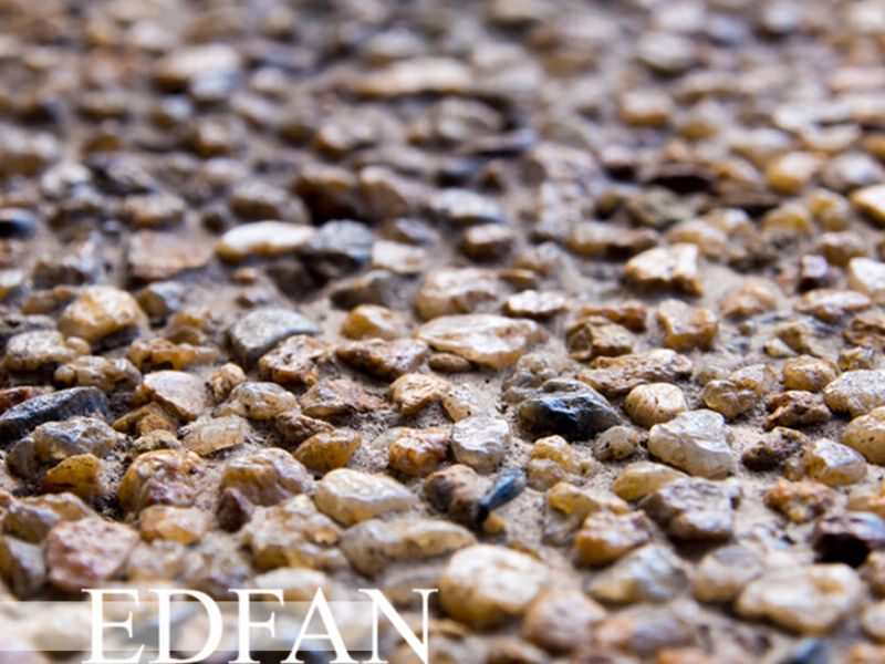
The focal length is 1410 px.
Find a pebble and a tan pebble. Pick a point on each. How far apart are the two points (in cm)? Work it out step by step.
Pebble: at (401, 542), depth ≈ 16.3 cm
Tan pebble: at (802, 597), depth ≈ 15.1 cm
Offset across the image ≈ 4.4 cm
Depth offset = 16.3 - 15.1 = 1.2 cm
Distance = sqrt(offset across the image^2 + depth offset^2) = sqrt(4.4^2 + 1.2^2) = 4.6 cm
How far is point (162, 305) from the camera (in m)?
0.210
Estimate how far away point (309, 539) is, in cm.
16.4
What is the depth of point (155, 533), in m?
0.164
